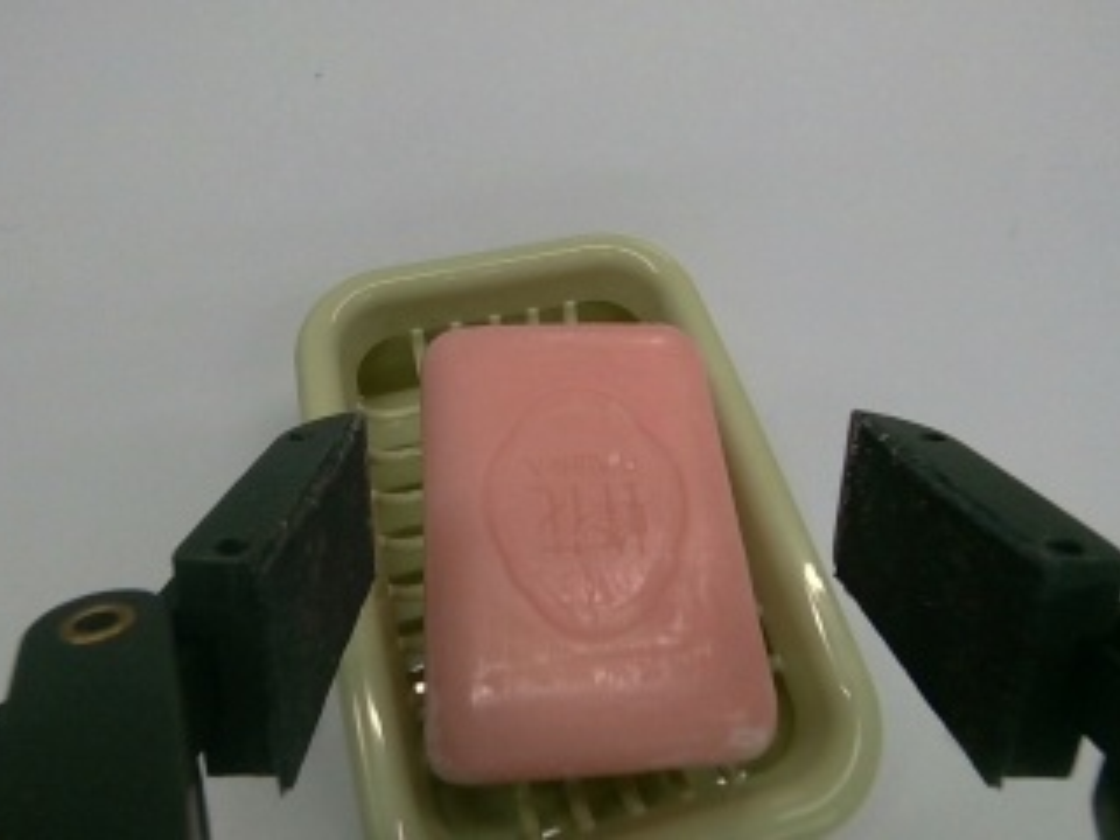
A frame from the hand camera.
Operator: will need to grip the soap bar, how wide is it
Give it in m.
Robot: Close to 0.048 m.
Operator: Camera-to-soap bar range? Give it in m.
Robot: It's about 0.104 m away.
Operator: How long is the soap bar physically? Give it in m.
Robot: I'd guess 0.071 m.
